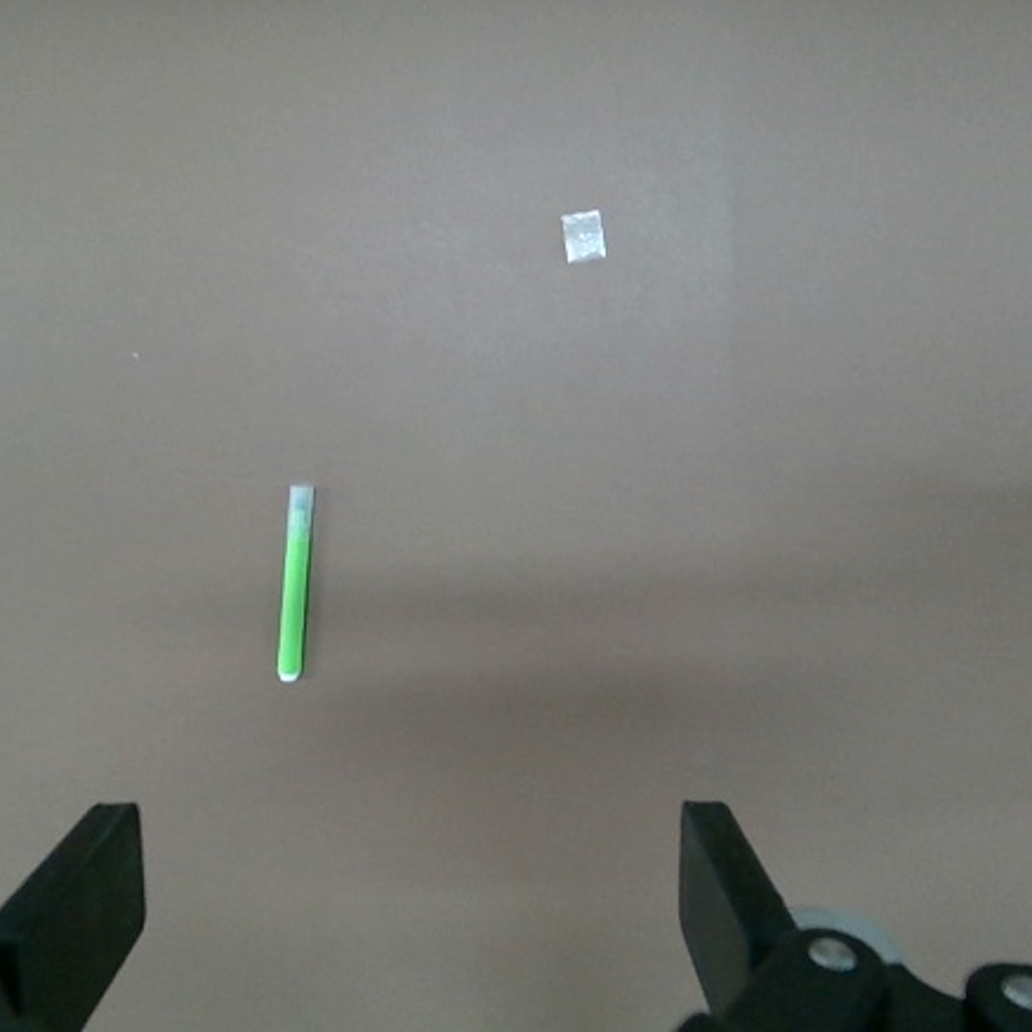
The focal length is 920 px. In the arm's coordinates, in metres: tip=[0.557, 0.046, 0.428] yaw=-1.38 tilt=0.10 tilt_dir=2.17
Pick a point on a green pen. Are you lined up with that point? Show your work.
Green pen: at (300, 507)
Spot straight below the gripper: (514, 488)
Offset right in the image ≈ -0.141 m
Offset up in the image ≈ -0.011 m
Image right, in the arm's axes = (cos(yaw), sin(yaw)) = (cos(-1.38), sin(-1.38)) = (0.190, -0.982)
Image up, in the arm's axes = (-sin(yaw), cos(yaw)) = (0.982, 0.190)
Move = offset right × image right + offset up × image up = -0.141 × (0.190, -0.982) + (-0.011) × (0.982, 0.190) = (-0.038, 0.136) m
Target = tip + move = (0.557, 0.046) + (-0.038, 0.136) = (0.519, 0.182) m
Distance to move = √((-0.038)² + 0.136²) = 0.141 m
Lined up (within 0.02 m)? 0.141 ≥ 0.02, so no
